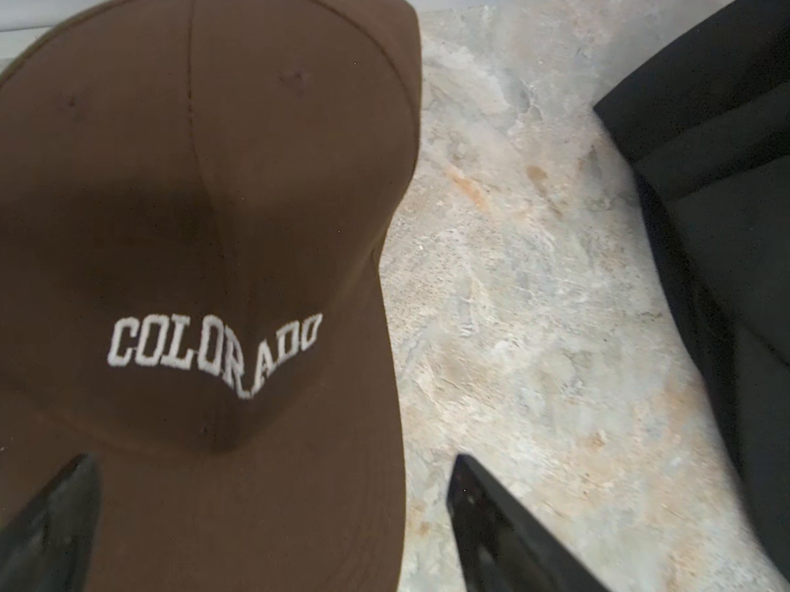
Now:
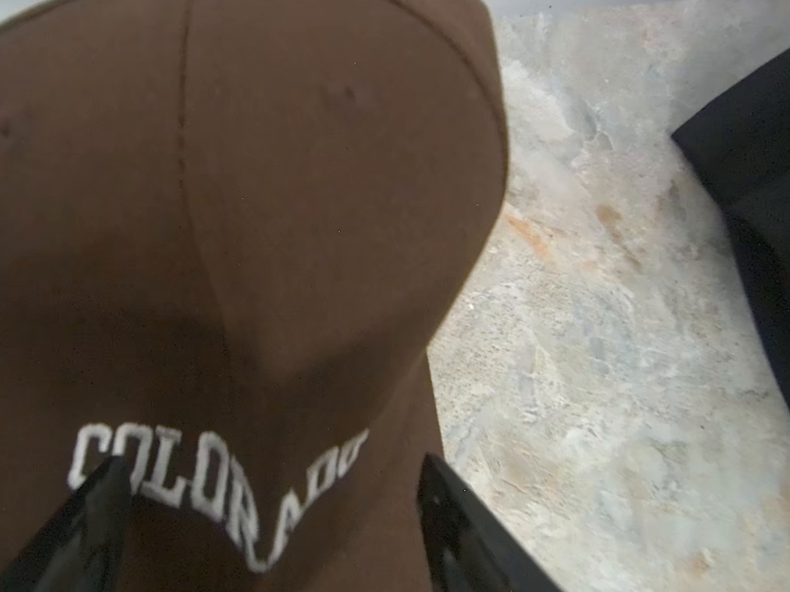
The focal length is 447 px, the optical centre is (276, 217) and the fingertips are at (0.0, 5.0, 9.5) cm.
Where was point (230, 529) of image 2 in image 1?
[225, 376]
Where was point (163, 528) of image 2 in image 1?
[178, 385]
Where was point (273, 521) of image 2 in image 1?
[254, 363]
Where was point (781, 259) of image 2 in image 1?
[664, 204]
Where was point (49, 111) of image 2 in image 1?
[101, 89]
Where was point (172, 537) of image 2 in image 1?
[184, 390]
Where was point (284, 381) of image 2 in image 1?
[263, 273]
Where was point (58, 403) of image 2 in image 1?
[100, 304]
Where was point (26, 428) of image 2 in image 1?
[75, 324]
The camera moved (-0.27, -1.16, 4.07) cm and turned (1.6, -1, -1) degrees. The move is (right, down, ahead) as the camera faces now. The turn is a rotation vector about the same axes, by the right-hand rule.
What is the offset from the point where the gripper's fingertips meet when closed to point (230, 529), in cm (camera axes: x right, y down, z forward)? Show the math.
Same point in image 1: (225, 376)
Lens distortion: small
Without the rotation = (225, 376) rotated by (-1.6, 1, 1) degrees = (230, 389)
Disparity in y = 389 − 529 = -140 px
Pixels from centre = 389 − 217 = 172 px
Depth = (focal length × move down − pixels from centre × move ahead) / disparity = (447 × (-1.16) − 172 × 4.07) / (-140) = (-518.52 − 700.04) / (-140) = -1218.56 / (-140) = 8.7 cm
Right of the camera ≈ -0.9 cm
Down from the camera ≈ 5.7 cm
Offset = (right, down, depth) − fingertips = (-0.9, 5.7, 8.7) − (0.0, 5.0, 9.5) = (-0.9, 0.7, -0.8) cm
Between the fingers? yes
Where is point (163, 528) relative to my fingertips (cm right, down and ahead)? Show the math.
Same point in image 1: (178, 385)
Lens distortion: small
Without the rotation = (178, 385) rotated by (-1.6, 1, 1) degrees = (182, 397)
Disparity in y = 397 − 528 = -131 px
Pixels from centre = 397 − 217 = 180 px
Depth = (focal length × move down − pixels from centre × move ahead) / disparity = (447 × (-1.16) − 180 × 4.07) / (-131) = (-518.52 − 732.6) / (-131) = -1251.12 / (-131) = 9.6 cm
Right of the camera ≈ -2.4 cm
Down from the camera ≈ 6.2 cm
Offset = (right, down, depth) − fingertips = (-2.4, 6.2, 9.6) − (0.0, 5.0, 9.5) = (-2.4, 1.2, 0.1) cm
Between the fingers? maybe
